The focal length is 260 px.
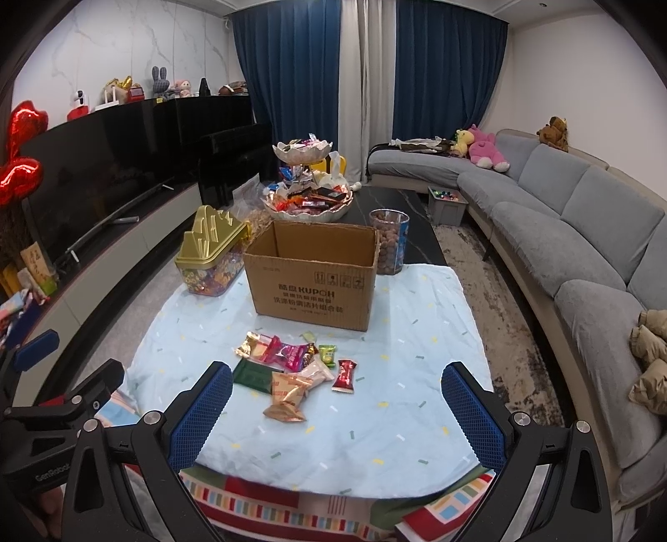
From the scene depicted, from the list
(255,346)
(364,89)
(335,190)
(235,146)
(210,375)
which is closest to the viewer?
(210,375)

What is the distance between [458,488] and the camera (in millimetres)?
240

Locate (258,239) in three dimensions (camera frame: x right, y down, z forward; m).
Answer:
(-0.155, -0.094, 0.485)

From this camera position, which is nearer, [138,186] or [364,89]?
[138,186]

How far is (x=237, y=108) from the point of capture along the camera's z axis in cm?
208.4

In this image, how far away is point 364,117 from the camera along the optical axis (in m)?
2.25

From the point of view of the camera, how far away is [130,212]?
123.8cm

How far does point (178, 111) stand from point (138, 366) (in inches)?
74.09

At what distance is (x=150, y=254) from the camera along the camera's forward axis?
126.8 cm

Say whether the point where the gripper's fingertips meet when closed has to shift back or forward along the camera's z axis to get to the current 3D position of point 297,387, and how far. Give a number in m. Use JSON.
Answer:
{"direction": "forward", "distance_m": 0.219}

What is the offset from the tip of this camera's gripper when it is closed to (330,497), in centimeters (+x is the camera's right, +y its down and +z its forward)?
(-1.0, 24.4, 12.8)

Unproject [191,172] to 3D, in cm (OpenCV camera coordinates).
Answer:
(-113.7, -89.0, 162.7)

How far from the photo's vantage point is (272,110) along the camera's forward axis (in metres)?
2.27

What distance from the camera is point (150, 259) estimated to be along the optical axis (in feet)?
4.16

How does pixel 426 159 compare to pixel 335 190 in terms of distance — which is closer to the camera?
pixel 335 190

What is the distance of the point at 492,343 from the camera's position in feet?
3.06

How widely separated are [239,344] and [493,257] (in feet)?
5.06

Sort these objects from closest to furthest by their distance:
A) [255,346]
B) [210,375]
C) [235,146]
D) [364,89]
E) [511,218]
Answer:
[210,375]
[255,346]
[511,218]
[235,146]
[364,89]

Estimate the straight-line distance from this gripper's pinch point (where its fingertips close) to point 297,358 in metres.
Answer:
0.31

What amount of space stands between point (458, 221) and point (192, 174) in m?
2.08

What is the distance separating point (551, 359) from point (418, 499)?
0.98m

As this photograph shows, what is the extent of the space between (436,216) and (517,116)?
1724mm

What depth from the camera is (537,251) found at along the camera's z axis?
2.632ft

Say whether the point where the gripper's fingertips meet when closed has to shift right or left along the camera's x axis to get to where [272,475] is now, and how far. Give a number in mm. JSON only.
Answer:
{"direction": "left", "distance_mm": 90}

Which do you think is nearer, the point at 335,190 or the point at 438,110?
the point at 335,190

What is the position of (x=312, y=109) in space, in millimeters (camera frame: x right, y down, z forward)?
(-260, -1844, 2210)

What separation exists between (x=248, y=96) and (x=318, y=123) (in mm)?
919
